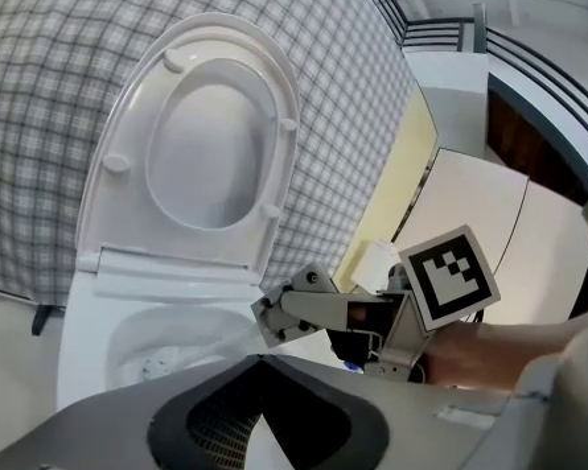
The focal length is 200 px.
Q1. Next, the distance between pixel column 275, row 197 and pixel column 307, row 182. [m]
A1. ~0.454 m.

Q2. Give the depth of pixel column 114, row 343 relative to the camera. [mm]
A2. ~163 mm.

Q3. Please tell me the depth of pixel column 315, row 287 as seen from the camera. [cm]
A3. ~21.0 cm.

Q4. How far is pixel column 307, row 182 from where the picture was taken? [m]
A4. ~0.856 m.

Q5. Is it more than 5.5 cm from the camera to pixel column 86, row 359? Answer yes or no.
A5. Yes.

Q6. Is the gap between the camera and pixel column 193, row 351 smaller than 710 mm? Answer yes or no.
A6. Yes.

